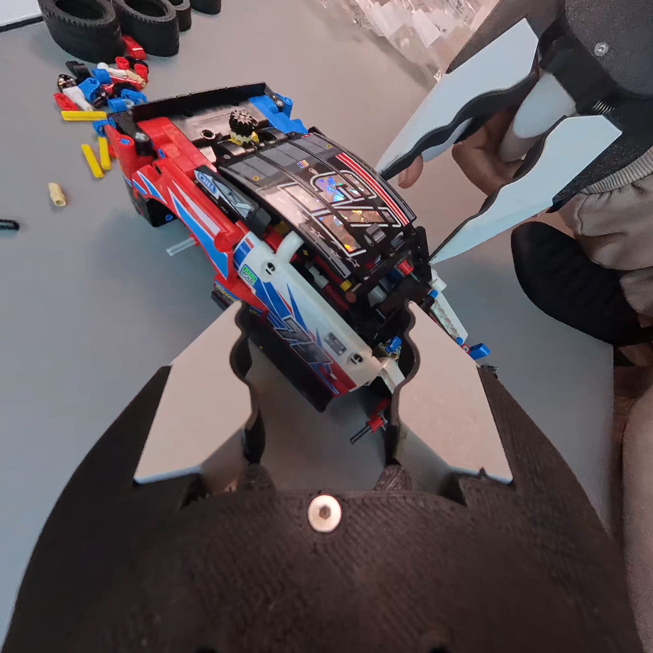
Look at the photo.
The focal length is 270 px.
Estimate the camera's range to pixel column 626, row 26. No need to be exact. Reply in plain English. Answer: Pixel column 626, row 26 lies at roughly 12cm from the camera.
Compute the depth of pixel column 100, row 299 in camera coordinates. No need to be exact. Reply in plain English. Answer: The estimated depth of pixel column 100, row 299 from the camera is 15cm.
Pixel column 449, row 189 to pixel column 420, row 292, how far? No need to be exact. Reply in plain English. Answer: From pixel column 449, row 189 to pixel column 420, row 292 it is 22cm.
Assess if pixel column 449, row 189 is at a larger distance from the camera than pixel column 262, row 455. Write 1 for yes and 0 for no. Answer: 1
Distance of pixel column 420, row 292 from the lens? No need to be exact. Reply in plain English. Answer: The z-distance from the camera to pixel column 420, row 292 is 16cm.
How much farther from the camera is pixel column 376, row 28 than pixel column 271, row 574? No need to be exact. Reply in plain English. Answer: Relative to pixel column 271, row 574, pixel column 376, row 28 is further back by 32cm.
